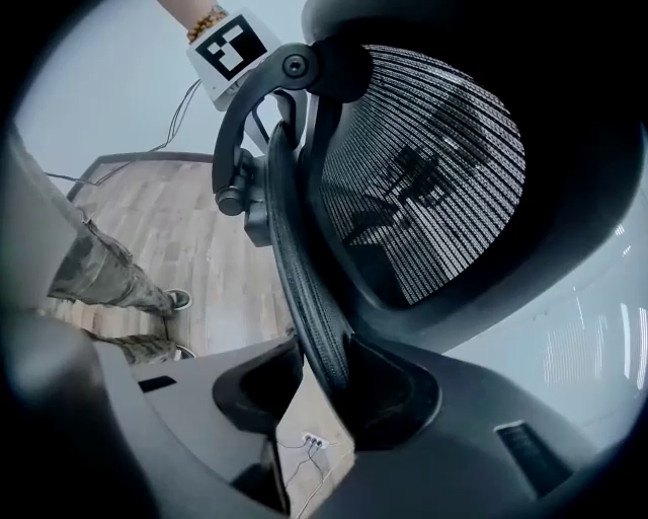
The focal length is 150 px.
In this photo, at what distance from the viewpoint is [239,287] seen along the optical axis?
85.8cm

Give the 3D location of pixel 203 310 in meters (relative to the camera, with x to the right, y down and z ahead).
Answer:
(-0.681, 0.294, 0.692)

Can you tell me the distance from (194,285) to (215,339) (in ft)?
1.084

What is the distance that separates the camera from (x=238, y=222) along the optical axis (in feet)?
3.492

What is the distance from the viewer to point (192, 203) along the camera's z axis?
93.7 centimetres

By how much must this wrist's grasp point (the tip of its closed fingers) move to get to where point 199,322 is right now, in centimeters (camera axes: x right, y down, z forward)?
(-67.3, 29.9, 54.9)

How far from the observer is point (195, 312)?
2.186 ft

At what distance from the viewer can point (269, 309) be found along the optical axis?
34.82 inches

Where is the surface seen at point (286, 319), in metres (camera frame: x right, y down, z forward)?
(-0.247, 0.387, 0.902)

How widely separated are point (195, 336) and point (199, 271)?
0.379 m

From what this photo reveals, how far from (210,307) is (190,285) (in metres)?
0.180

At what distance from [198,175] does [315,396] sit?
195.9 cm

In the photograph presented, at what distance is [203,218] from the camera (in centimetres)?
93.0

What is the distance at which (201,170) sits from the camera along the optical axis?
111.1 centimetres

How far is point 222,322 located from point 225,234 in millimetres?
598

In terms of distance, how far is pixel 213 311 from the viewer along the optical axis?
718mm

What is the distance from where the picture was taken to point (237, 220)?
42.10 inches

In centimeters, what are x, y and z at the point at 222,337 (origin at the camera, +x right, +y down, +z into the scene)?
(-55.8, 42.8, 68.1)

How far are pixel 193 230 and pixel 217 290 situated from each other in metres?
0.475
